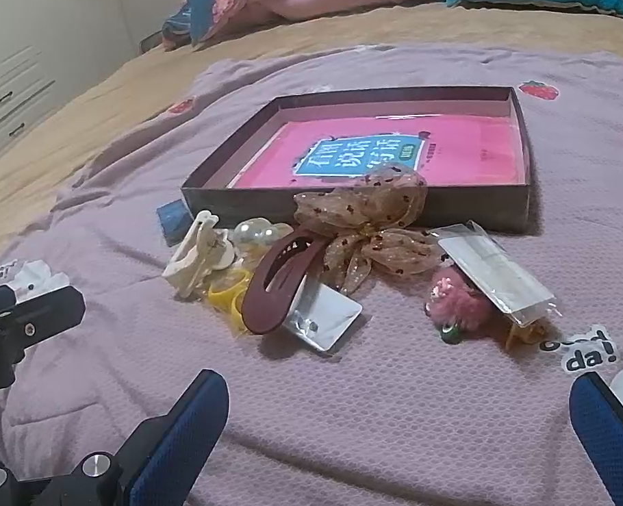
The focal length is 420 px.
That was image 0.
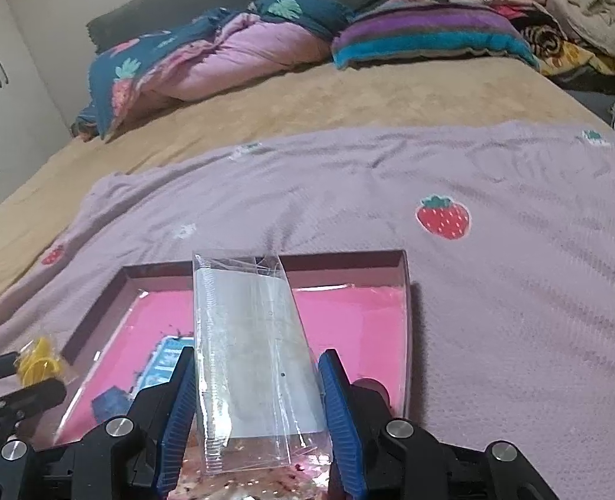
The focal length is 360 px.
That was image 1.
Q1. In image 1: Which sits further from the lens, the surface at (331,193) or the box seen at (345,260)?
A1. the surface at (331,193)

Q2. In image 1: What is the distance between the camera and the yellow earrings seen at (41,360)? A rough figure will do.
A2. approximately 19cm

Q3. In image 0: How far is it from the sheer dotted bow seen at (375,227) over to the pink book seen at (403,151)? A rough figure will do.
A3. approximately 15cm

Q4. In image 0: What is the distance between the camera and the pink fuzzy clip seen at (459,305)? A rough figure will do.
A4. approximately 22cm

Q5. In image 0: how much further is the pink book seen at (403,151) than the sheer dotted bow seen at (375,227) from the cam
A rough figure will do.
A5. approximately 12cm

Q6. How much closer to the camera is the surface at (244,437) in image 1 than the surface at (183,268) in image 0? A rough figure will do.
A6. 21cm

